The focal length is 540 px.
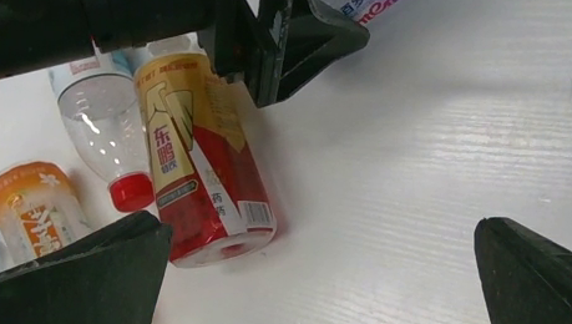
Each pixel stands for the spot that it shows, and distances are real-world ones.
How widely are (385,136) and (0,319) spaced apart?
0.963 ft

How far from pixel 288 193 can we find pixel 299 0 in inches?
6.43

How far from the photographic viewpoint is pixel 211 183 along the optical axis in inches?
13.62

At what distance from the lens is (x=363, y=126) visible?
36.0 centimetres

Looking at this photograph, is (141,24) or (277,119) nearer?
(141,24)

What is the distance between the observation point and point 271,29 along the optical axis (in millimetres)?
266

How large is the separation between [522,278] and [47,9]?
0.705 feet

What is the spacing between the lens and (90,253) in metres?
0.109

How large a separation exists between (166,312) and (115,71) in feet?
0.645

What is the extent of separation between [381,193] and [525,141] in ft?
0.311

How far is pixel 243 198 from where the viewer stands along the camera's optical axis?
35.1 cm

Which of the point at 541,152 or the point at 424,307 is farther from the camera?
the point at 424,307

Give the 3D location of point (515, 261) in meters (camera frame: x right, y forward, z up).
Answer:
(0.050, 0.114, -0.022)

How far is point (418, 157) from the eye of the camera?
1.106ft

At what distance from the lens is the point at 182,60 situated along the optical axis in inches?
15.01

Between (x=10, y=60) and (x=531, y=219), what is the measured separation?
0.276 m

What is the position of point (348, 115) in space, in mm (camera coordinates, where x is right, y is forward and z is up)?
(43, 367, 32)

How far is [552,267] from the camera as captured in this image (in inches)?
3.82

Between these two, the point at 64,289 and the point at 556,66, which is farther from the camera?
the point at 556,66

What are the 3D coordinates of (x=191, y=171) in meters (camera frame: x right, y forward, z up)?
(-0.060, 0.350, -0.006)

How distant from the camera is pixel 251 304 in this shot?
396 mm

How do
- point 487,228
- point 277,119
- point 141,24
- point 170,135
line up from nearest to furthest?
point 487,228
point 141,24
point 170,135
point 277,119

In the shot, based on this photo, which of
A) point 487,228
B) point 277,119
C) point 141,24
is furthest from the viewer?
point 277,119
